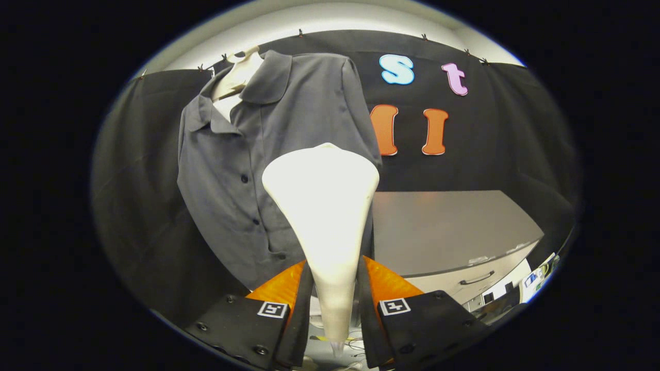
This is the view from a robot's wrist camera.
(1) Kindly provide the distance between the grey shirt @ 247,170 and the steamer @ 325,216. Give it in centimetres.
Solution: 21.0 cm
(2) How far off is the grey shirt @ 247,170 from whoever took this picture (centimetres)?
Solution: 26.5 cm
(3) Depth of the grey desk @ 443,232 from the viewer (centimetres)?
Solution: 30.9 cm
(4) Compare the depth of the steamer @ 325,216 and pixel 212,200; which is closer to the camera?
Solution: the steamer @ 325,216
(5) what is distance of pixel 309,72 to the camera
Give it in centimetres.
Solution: 20.1 cm
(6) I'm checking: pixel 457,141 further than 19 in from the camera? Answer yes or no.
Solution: yes
